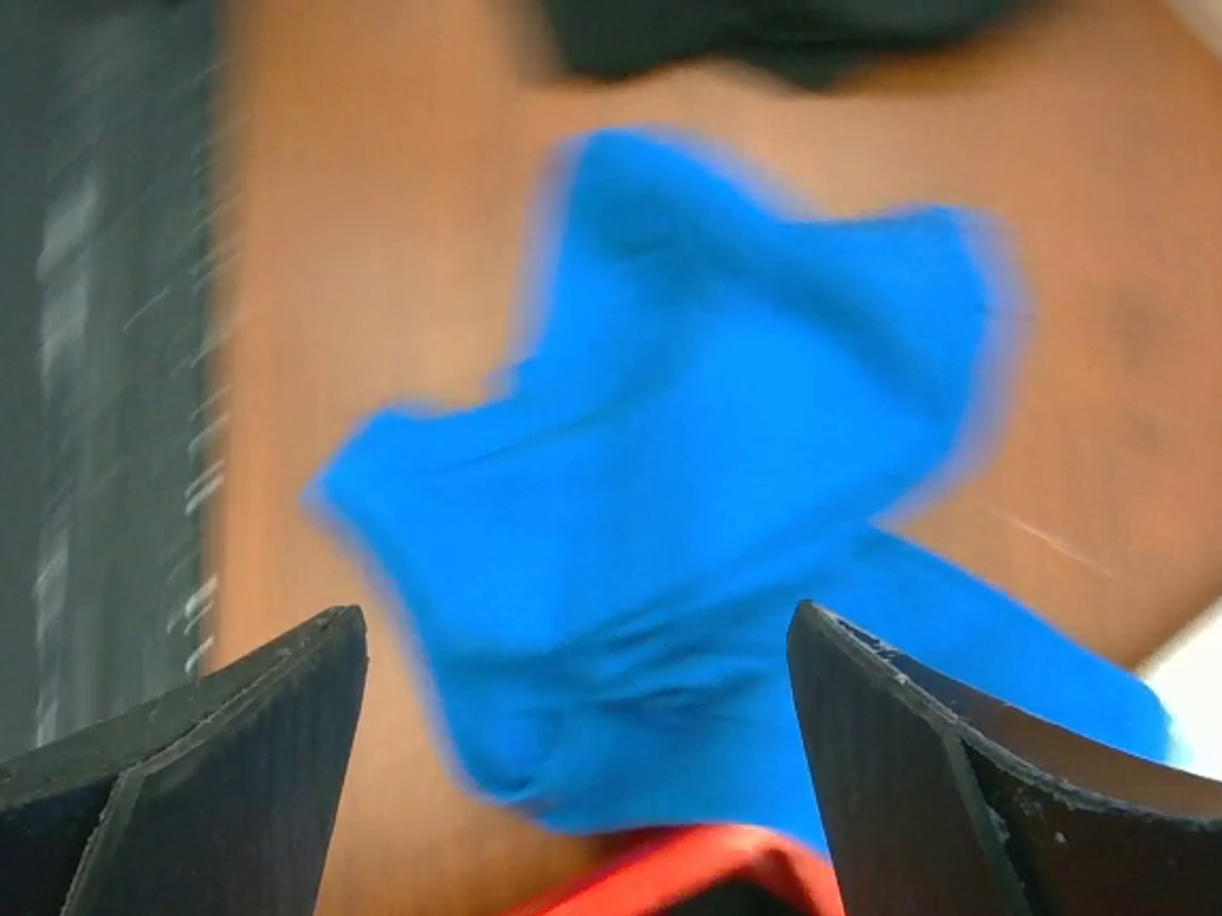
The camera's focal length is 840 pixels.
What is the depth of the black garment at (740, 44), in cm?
33.0
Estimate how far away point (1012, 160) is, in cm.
33.5
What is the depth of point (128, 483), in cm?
33.8
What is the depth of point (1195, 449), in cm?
32.5
